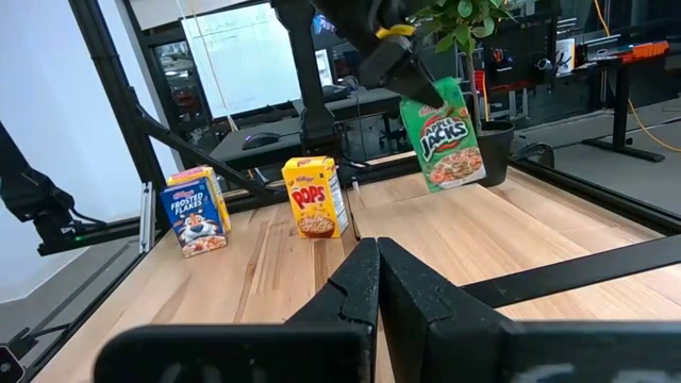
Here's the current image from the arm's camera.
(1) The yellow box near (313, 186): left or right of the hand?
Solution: For alignment with the yellow box near (313, 186), the direction of travel is left.
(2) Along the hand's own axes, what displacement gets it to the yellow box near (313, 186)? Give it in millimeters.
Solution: The fingertips will meet the yellow box near (313, 186) after a gripper-frame move of 68 millimeters left, 123 millimeters down and 406 millimeters forward.
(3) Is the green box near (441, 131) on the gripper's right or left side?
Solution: With respect to the fingers, the green box near (441, 131) is located on the right.
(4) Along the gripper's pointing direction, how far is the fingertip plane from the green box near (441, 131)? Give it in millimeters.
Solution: The fingertips would draw even with the green box near (441, 131) after a forward move of 347 millimeters.
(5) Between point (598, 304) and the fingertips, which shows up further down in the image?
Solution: In the image, point (598, 304) appears further down.
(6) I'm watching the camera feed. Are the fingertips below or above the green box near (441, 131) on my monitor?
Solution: The fingertips appear below the green box near (441, 131) in the photo.
